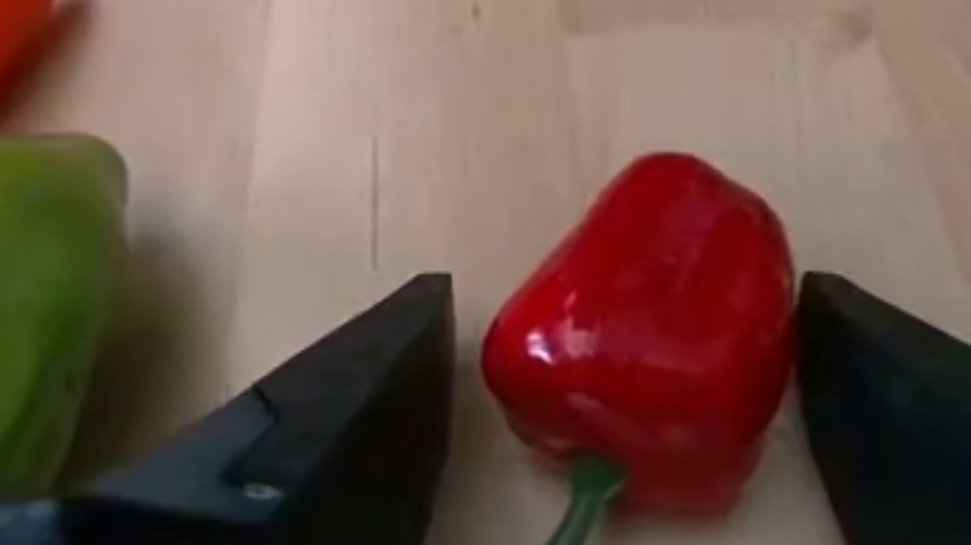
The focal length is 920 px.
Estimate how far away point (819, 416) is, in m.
0.098
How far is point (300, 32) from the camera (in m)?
0.147
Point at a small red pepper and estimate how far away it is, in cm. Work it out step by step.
Location: (642, 326)
Opposite edges: (607, 184), (680, 515)
Apparent span = sqrt((680 - 607)^2 + (515 - 184)^2) = 339 px
Actual span: about 3.6 cm
Distance = focal length * actual span / apparent span = 920 * 3.6 / 339 = 9.8 cm
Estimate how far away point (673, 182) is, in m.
0.102
